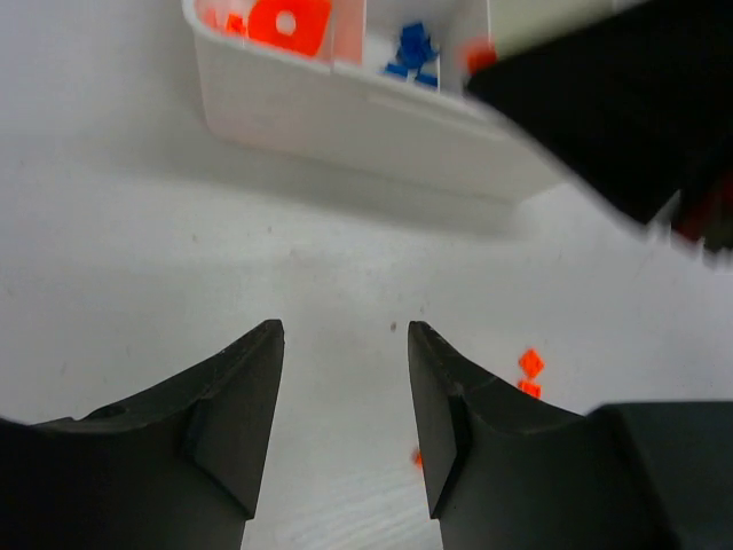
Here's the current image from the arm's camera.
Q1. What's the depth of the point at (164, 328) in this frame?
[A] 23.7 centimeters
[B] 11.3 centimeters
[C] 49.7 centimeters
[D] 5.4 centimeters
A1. A

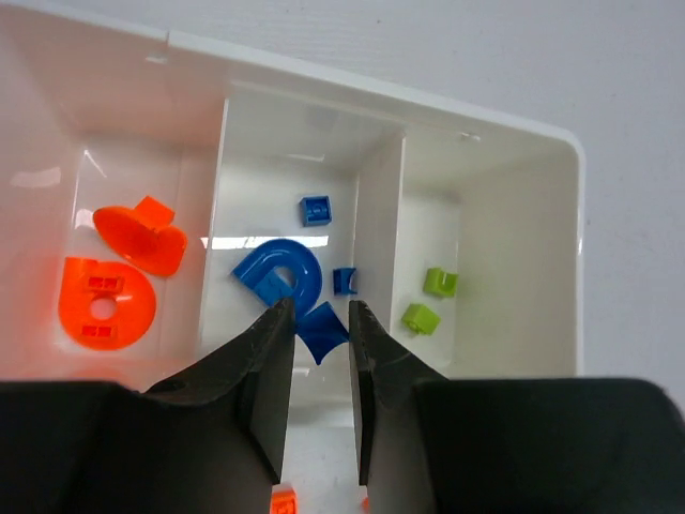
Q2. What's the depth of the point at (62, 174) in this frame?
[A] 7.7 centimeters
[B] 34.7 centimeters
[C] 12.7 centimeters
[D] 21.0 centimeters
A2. D

